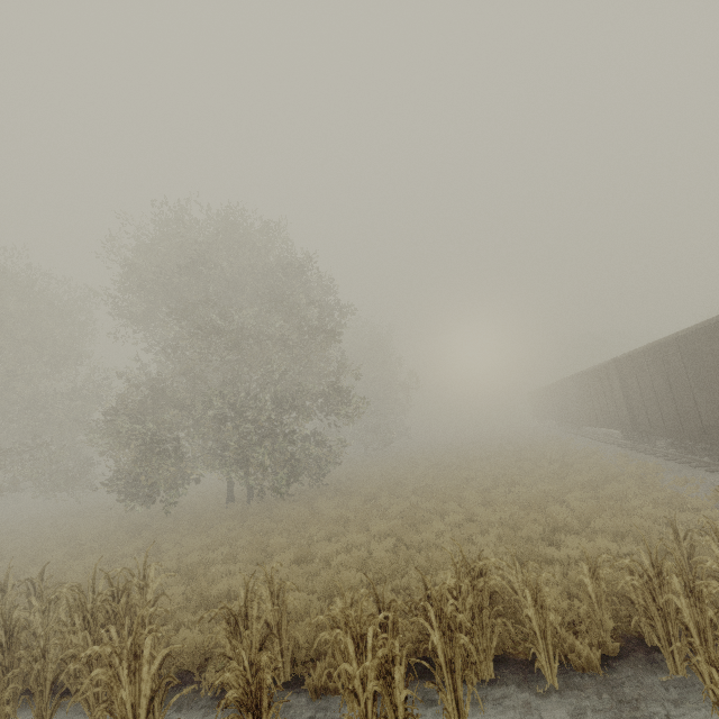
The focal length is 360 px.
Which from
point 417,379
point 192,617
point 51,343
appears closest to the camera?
point 192,617

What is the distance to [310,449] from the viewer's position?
1966 centimetres

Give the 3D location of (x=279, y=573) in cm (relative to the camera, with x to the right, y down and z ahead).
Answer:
(-212, 564, 948)

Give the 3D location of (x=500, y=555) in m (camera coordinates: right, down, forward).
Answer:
(3.42, 4.75, 8.71)

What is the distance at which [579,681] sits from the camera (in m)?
5.06

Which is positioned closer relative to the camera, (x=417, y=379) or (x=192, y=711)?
(x=192, y=711)

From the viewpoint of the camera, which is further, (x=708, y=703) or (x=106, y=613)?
(x=106, y=613)

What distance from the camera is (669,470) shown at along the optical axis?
1412 centimetres

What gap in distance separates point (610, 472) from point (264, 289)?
733 inches

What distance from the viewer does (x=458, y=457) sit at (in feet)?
92.0

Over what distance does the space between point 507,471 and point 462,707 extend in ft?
56.4

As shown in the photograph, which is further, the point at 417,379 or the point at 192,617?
the point at 417,379

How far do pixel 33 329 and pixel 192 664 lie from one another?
27.3 m

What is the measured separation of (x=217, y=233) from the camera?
67.0 ft

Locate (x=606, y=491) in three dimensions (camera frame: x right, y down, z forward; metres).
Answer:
(8.31, 4.45, 12.11)

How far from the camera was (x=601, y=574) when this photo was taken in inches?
218

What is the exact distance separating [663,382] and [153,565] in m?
17.1

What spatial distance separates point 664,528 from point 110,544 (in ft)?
65.8

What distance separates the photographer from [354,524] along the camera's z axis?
13008 millimetres

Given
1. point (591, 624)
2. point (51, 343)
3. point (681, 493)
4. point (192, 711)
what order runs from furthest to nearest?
point (51, 343)
point (681, 493)
point (591, 624)
point (192, 711)

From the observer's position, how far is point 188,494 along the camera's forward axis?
2917 cm

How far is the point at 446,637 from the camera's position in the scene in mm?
4680

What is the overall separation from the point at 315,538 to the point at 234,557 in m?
2.56
